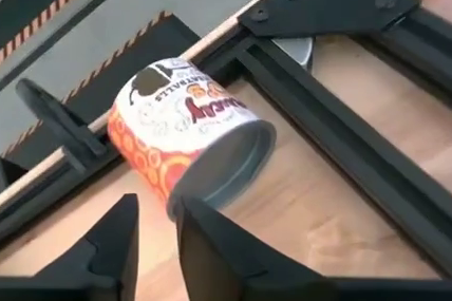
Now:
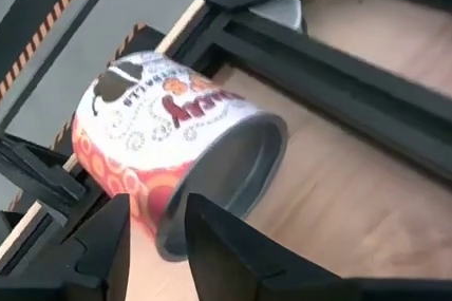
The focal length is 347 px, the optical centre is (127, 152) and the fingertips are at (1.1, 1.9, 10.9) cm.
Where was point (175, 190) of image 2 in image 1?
[187, 168]
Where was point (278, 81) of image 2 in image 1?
[278, 102]
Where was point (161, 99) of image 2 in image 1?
[184, 99]
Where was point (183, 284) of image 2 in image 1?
[171, 234]
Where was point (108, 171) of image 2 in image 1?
[136, 148]
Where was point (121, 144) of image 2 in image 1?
[150, 129]
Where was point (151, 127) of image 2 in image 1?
[175, 119]
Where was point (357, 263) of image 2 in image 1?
[297, 249]
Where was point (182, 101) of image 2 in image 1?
[200, 103]
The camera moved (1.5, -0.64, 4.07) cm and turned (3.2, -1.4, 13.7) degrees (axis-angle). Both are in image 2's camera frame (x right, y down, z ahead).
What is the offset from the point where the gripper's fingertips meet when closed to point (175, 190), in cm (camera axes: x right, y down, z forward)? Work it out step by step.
Match in image 1: (187, 168)
Lens distortion: small
Corrected for the turn = (187, 168) rotated by (-3.2, 1.4, -13.7) degrees = (200, 172)
Disparity in x = 200 − 175 = 25 px
Pixels from centre = 200 − 127 = 73 px
Depth = (focal length × move right − pixels from centre × move ahead) ÷ disparity = (347 × 1.5 − 73 × 4.07) ÷ 25 = (520.5 − 297.11) ÷ 25 = 223.39 ÷ 25 = 8.9 cm
Right of the camera = (x − centre x) × depth ÷ focal length = (175 − 127) × 8.9 ÷ 347 = 1.2 cm
Down from the camera = (y − centre y) × depth ÷ focal length = (190 − 152) × 8.9 ÷ 347 = 1.0 cm
Offset = (right, down, depth) − fingertips = (1.2, 1.0, 8.9) − (1.1, 1.9, 10.9) = (0.1, -0.9, -2.0) cm
Between the fingers? maybe
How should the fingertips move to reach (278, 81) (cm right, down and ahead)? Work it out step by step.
Match in image 1: (278, 102)
Lens distortion: small
Corrected for the turn = (278, 102) rotated by (-3.2, 1.4, -13.7) degrees = (273, 86)
Disparity in x = 273 − 278 = -5 px, too small to triangulate
Depth ≈ 14.8 cm
Right of the camera = (x − centre x) × depth ÷ focal length = (278 − 127) × 14.8 ÷ 347 = 6.4 cm
Down from the camera = (y − centre y) × depth ÷ focal length = (81 − 152) × 14.8 ÷ 347 = -3.0 cm
Offset = (right, down, depth) − fingertips = (6.4, -3.0, 14.8) − (1.1, 1.9, 10.9) = (5.3, -4.9, 3.9) cm
Between the fingers? no
